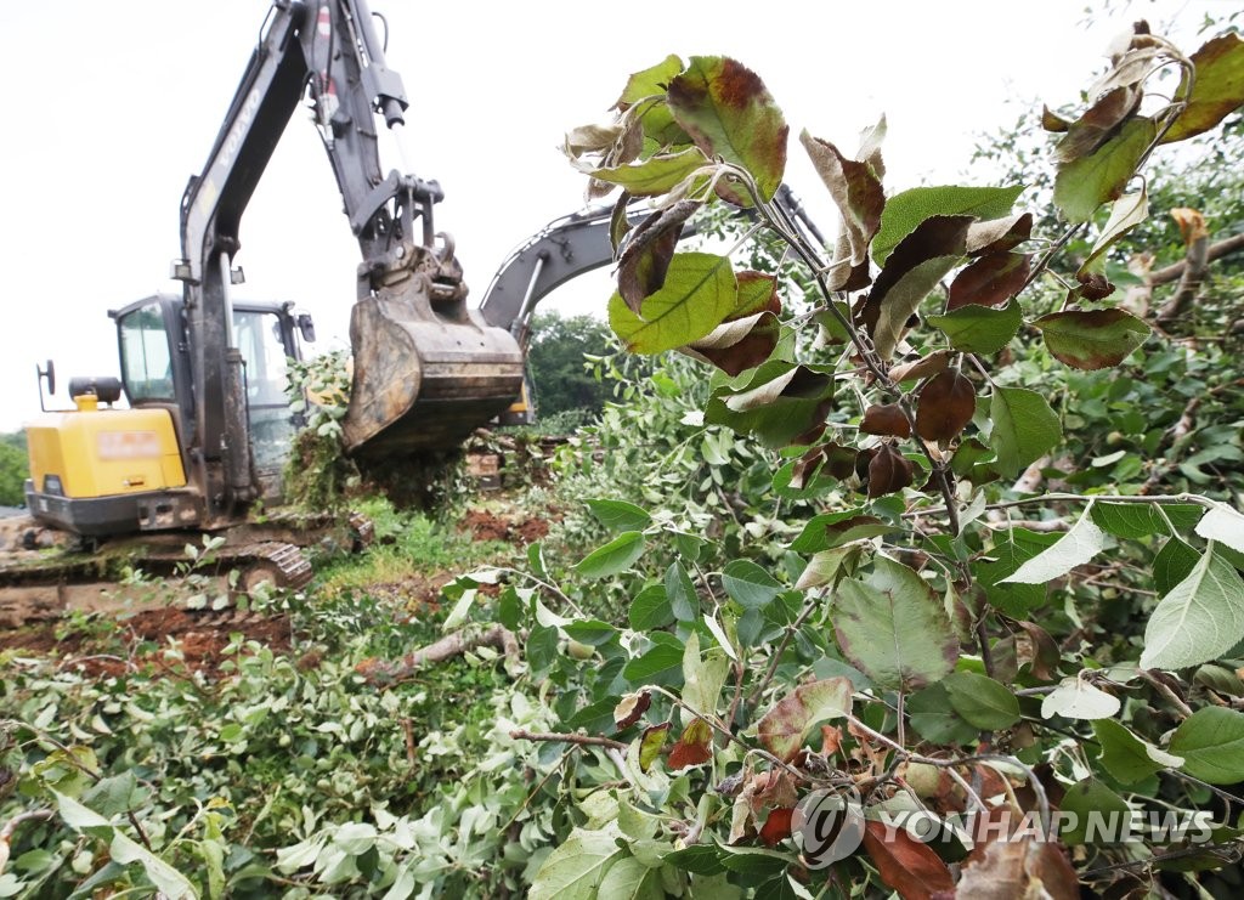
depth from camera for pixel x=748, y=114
360 millimeters.
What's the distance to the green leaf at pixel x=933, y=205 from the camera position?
382 millimeters.
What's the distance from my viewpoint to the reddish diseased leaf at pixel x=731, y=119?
361 millimeters.
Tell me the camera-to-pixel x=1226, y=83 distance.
354 millimeters.
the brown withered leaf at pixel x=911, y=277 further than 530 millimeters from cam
Nope.
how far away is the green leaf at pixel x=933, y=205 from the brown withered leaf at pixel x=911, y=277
55 millimeters.
